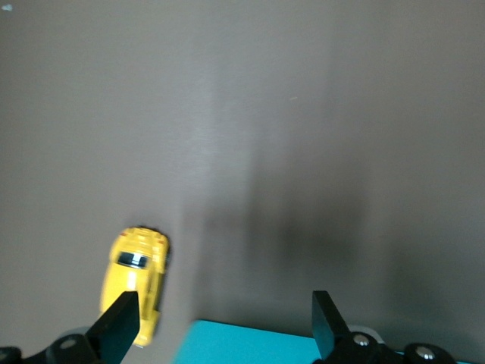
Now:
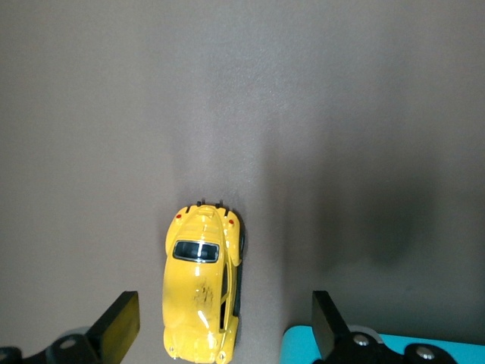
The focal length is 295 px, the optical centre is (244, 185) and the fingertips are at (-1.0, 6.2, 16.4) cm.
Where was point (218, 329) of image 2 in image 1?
[142, 316]
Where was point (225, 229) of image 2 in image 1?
[156, 247]
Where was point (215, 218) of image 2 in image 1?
[150, 238]
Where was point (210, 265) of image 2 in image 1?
[141, 270]
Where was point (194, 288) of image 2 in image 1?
[128, 284]
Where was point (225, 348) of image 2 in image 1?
[146, 332]
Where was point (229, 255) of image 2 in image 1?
[157, 266]
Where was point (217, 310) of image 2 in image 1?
[143, 302]
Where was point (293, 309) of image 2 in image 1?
[200, 309]
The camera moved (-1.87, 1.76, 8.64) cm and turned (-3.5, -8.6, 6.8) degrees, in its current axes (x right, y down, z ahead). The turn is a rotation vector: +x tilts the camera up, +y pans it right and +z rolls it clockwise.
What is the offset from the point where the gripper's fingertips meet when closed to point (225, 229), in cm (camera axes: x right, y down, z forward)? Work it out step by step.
Match in image 1: (156, 247)
Lens distortion: small
Without the rotation = (156, 247) rotated by (3.5, 8.6, -6.8) degrees = (210, 234)
Shift in x = 210 - 225 = -15 px
Pixels from centre = 210 - 244 = -34 px
Depth = (focal length · move right - pixels from centre · move ahead) / shift = (295 · (-1.87) - (-34) · 8.64) / (-15) = (-551.65 - (-293.76)) / (-15) = -257.89 / (-15) = 17.2 cm
Right of the camera = (x - centre x) · depth / focal length = (225 - 244) · 17.2 / 295 = -1.1 cm
Down from the camera = (y - centre y) · depth / focal length = (229 - 185) · 17.2 / 295 = 2.6 cm
Offset = (right, down, depth) - fingertips = (-1.1, 2.6, 17.2) - (-1.0, 6.2, 16.4) = (-0.1, -3.6, 0.8) cm
Between the fingers? no
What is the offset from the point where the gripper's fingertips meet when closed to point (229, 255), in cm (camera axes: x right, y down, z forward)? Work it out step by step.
Match in image 1: (157, 266)
Lens distortion: small, but there's too little parallax to triangulate reliably
Depth by eye ≈ 17.7 cm
Right of the camera = (x - centre x) · depth / focal length = (229 - 244) · 17.7 / 295 = -0.9 cm
Down from the camera = (y - centre y) · depth / focal length = (255 - 185) · 17.7 / 295 = 4.2 cm
Offset = (right, down, depth) - fingertips = (-0.9, 4.2, 17.7) - (-1.0, 6.2, 16.4) = (0.1, -2.0, 1.3) cm
Between the fingers? no
